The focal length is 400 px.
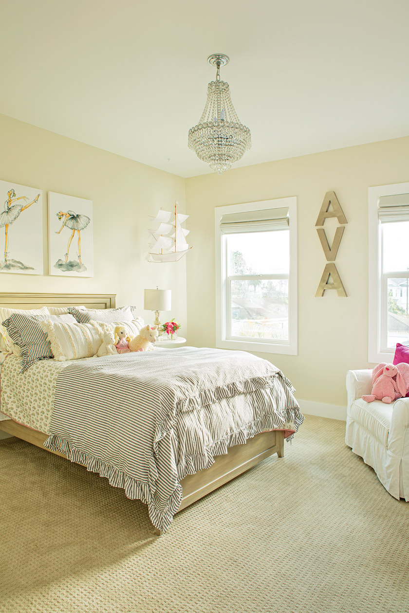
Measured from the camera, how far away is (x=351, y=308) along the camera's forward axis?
3.99 meters

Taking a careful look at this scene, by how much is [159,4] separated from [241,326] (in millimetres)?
3345

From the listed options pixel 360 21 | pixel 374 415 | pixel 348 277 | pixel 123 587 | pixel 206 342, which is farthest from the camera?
pixel 206 342

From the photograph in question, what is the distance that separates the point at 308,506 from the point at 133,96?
305cm

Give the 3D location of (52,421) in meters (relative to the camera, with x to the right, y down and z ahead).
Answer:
(-0.94, 0.71, 2.51)

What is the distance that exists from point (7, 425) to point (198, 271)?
277 cm

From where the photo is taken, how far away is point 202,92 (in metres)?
2.99

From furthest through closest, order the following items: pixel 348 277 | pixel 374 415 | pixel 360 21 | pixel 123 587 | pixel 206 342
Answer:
pixel 206 342 > pixel 348 277 > pixel 374 415 > pixel 360 21 > pixel 123 587

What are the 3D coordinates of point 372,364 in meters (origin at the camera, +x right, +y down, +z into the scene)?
(1.61, 0.56, 3.88)

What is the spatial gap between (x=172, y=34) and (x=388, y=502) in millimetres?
3015

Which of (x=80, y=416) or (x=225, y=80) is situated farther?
(x=225, y=80)

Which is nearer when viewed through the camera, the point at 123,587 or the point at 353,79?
the point at 123,587

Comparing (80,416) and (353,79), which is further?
(353,79)

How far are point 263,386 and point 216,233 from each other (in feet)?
8.40

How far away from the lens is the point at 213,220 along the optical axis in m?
4.90

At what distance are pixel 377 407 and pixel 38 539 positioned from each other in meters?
2.23

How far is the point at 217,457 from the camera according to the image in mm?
2432

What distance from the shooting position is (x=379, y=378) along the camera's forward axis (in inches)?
117

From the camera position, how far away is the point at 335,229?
13.3ft

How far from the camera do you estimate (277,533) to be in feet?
6.84

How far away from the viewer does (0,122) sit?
10.8 feet

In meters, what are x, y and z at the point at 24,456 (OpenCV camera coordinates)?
(-1.37, 1.14, 3.07)

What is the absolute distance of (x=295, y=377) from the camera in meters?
4.35
